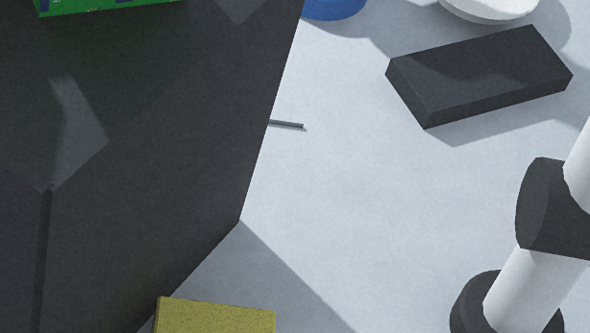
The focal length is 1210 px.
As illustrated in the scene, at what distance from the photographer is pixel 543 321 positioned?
0.994 m

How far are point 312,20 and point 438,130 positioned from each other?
0.181m

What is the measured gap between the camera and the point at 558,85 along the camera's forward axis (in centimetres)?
125.6

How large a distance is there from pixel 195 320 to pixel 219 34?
28.4cm

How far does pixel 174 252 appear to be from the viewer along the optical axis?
0.943m

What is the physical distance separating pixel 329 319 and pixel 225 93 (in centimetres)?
28.0

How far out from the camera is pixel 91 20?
2.447ft

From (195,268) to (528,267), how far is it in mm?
280

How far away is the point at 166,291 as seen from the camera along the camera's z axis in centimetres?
98.8

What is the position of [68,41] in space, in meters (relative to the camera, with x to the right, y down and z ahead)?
(-0.137, -0.076, 0.730)

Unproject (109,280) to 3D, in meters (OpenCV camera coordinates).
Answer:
(-0.129, 0.079, 0.836)

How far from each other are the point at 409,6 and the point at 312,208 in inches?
12.37

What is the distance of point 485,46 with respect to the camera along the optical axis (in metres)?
1.251

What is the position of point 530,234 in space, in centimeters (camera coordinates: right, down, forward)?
(17.6, 5.1, 90.3)

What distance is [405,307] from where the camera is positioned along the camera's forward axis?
1.052m

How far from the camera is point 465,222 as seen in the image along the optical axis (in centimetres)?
112.9

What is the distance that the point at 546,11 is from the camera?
1350mm
